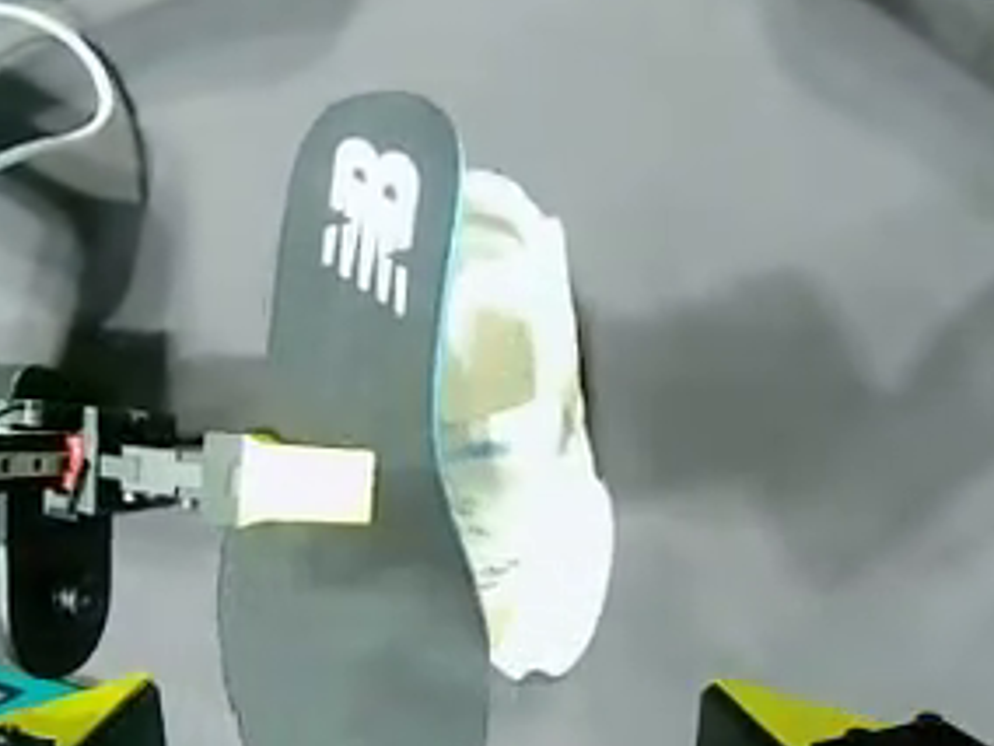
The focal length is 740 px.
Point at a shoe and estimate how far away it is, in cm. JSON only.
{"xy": [533, 513], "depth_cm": 37.1}
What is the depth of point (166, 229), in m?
0.50
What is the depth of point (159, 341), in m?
0.50
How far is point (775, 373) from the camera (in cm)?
44.3
